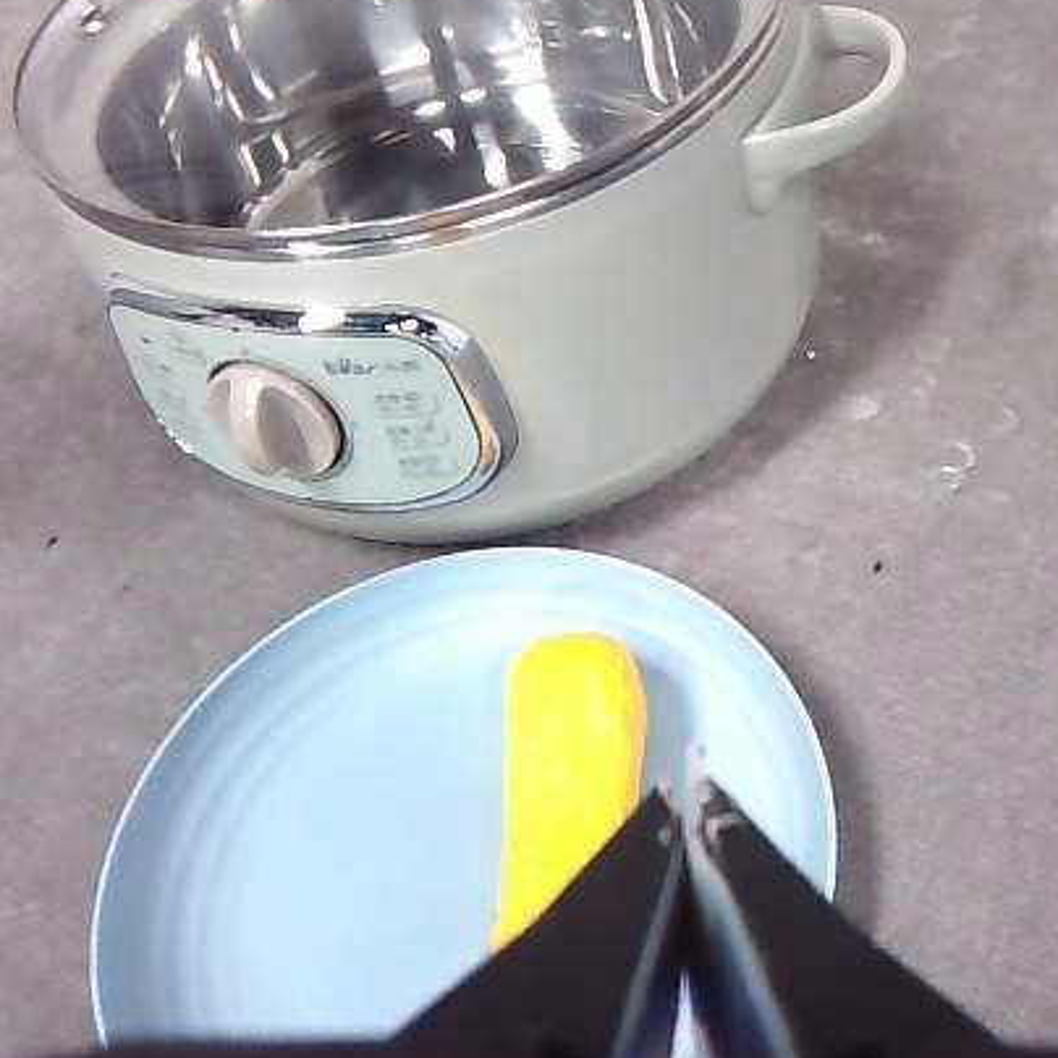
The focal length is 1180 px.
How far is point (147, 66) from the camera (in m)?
0.397
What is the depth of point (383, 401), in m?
0.327
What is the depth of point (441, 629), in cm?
37.8
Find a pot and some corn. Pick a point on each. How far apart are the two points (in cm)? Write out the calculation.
Pot: pixel (449, 237), depth ≈ 30.0 cm
Corn: pixel (572, 692), depth ≈ 33.1 cm
Difference across the image ≈ 12.2 cm
Depth difference = 33.1 − 30.0 = 3.1 cm
Distance = √(difference across the image² + depth difference²) = √(12.2² + 3.1²) = 12.6 cm
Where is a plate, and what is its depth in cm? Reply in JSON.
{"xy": [297, 883], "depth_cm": 33.8}
